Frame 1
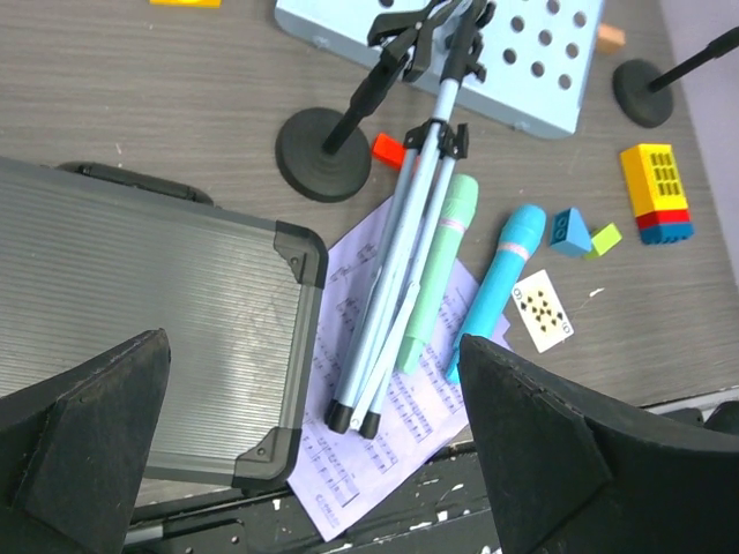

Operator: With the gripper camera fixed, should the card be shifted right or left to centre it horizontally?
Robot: left
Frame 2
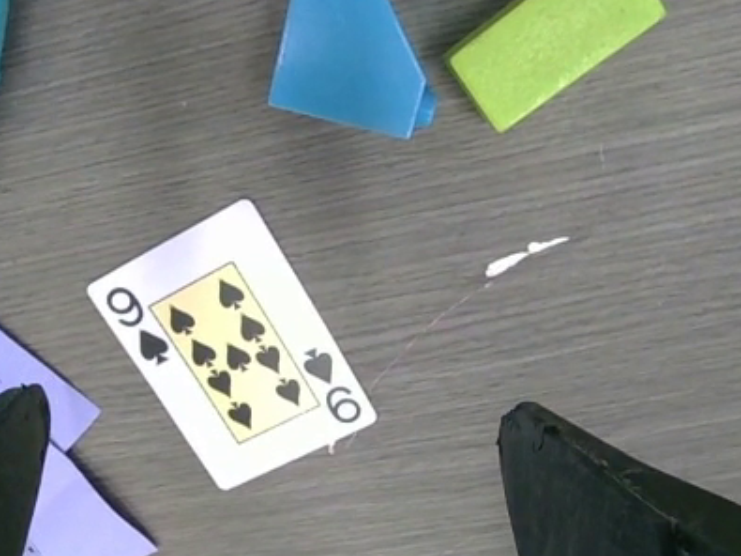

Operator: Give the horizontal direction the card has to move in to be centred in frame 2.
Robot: right
